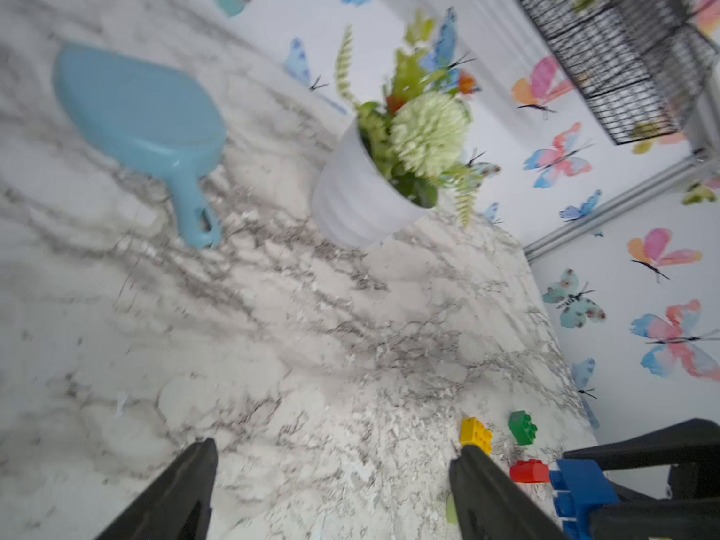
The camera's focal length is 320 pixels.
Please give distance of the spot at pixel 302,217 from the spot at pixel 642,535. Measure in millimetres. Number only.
348

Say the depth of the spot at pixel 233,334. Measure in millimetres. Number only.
261

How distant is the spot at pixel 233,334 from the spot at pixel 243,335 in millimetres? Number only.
9

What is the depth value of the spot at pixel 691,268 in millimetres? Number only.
707

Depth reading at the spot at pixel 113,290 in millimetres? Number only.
215

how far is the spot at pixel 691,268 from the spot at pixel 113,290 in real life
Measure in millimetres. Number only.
980

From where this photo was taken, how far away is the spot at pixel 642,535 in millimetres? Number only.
137

